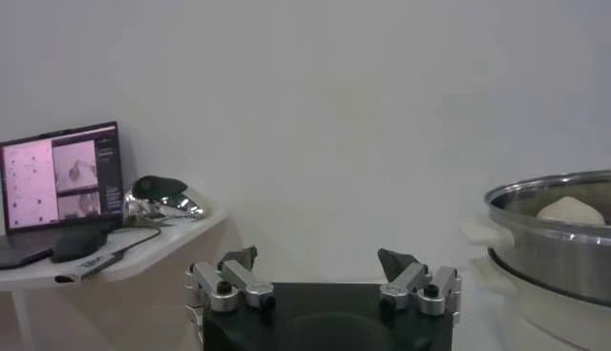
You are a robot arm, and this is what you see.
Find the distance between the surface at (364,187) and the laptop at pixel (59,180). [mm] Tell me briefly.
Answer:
I get 763 millimeters.
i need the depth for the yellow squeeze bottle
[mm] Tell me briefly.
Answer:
I don't see any yellow squeeze bottle in this image.
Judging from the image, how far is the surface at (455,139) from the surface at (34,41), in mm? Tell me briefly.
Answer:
My estimate is 1068 millimeters.
